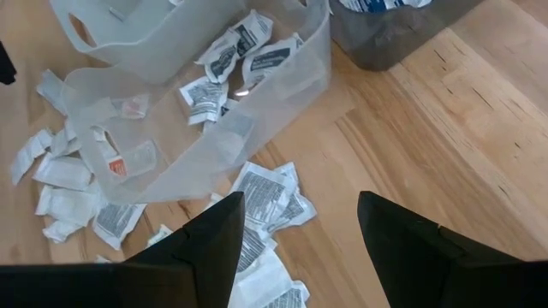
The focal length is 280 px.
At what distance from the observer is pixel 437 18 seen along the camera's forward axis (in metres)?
0.194

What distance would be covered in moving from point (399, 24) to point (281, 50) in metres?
0.106

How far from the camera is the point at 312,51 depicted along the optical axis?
175 millimetres

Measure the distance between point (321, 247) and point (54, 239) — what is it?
0.939ft

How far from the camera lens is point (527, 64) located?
19.4 centimetres

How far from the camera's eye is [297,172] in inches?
9.02

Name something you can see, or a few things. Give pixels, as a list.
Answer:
- clear bin (258, 95)

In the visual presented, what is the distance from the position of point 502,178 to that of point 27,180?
0.479m

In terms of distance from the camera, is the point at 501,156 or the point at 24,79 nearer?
the point at 501,156

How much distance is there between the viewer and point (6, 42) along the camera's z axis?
1.389ft

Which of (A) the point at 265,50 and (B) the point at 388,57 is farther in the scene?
(A) the point at 265,50

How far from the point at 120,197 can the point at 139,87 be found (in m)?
0.134

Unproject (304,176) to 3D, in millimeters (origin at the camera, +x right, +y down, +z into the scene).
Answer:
(20, 18, 227)

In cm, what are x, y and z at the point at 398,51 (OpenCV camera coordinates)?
(8.9, -7.7, 20.7)

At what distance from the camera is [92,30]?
0.275 meters

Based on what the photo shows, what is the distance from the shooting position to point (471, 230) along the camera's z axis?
0.595 feet

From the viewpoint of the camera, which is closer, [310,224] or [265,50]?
[310,224]

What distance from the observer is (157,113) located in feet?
0.963
